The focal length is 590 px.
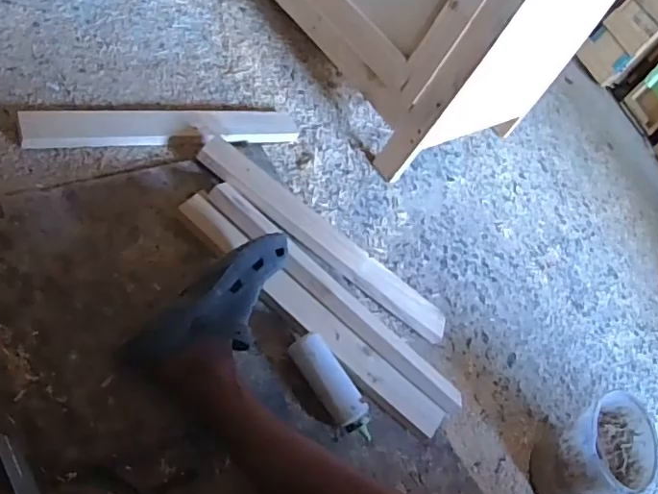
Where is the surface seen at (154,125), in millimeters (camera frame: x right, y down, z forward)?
(-311, -214, 1003)

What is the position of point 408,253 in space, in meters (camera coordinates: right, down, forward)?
(0.163, 0.016, 1.201)

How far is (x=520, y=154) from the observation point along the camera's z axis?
5.506ft

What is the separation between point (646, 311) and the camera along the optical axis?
5.252 feet

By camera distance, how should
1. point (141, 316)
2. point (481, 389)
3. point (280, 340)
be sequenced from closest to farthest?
1. point (141, 316)
2. point (280, 340)
3. point (481, 389)

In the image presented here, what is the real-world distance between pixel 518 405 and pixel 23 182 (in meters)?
1.001

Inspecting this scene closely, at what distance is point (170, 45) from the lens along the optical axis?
45.93 inches

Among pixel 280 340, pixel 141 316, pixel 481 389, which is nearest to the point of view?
pixel 141 316

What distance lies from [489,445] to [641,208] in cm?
138.4

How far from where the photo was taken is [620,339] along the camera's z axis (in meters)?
1.443

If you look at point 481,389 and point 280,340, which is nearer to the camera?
point 280,340

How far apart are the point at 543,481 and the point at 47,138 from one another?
1102 millimetres

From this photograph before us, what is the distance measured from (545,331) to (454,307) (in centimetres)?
27.6

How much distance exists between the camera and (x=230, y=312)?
2.586 feet

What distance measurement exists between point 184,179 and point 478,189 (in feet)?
2.585

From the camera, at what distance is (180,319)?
751mm

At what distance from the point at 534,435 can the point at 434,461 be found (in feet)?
0.993

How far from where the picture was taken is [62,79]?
956mm

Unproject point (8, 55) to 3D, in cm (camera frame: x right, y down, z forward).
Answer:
(-58.1, -33.7, 91.7)

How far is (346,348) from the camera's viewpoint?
94.6 centimetres

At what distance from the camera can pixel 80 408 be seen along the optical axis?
696 mm
